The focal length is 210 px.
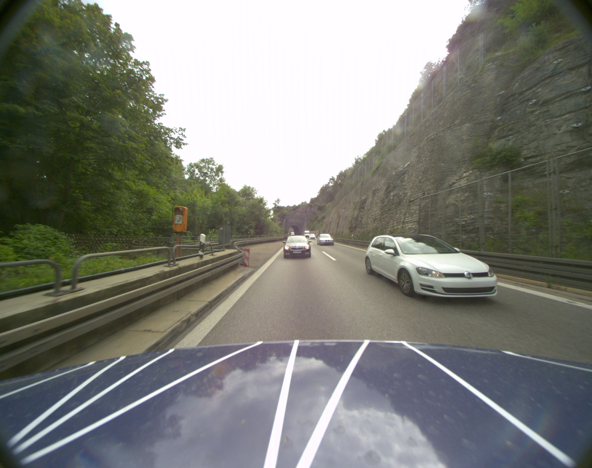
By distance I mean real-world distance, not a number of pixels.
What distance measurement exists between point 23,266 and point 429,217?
17094mm

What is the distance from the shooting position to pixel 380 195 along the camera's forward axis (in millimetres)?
22555

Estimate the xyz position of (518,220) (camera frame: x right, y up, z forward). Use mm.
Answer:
(10349, 718, 9721)

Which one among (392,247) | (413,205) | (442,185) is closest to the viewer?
(392,247)

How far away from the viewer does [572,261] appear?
660cm

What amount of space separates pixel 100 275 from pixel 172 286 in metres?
2.58

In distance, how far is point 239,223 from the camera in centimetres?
3496

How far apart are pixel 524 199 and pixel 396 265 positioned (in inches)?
374

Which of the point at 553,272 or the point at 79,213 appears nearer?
the point at 553,272

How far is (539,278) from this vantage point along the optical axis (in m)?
5.78

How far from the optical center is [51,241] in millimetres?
5085

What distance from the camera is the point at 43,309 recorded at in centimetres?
228

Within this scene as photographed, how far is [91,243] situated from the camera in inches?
326

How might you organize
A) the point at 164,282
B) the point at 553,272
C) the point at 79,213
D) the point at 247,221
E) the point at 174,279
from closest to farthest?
the point at 164,282, the point at 174,279, the point at 553,272, the point at 79,213, the point at 247,221

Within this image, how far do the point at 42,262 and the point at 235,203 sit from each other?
1092 inches

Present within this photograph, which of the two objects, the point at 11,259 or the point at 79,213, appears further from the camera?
the point at 79,213

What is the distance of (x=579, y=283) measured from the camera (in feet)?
16.4

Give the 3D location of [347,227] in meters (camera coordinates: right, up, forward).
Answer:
(8.23, 1.40, 33.73)

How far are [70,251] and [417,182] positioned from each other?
19024mm

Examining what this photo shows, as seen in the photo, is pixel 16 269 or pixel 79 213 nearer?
pixel 16 269

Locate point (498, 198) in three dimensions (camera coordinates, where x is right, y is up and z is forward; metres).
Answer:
(10.57, 1.98, 10.90)

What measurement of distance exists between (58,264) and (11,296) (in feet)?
5.43

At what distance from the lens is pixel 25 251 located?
442cm
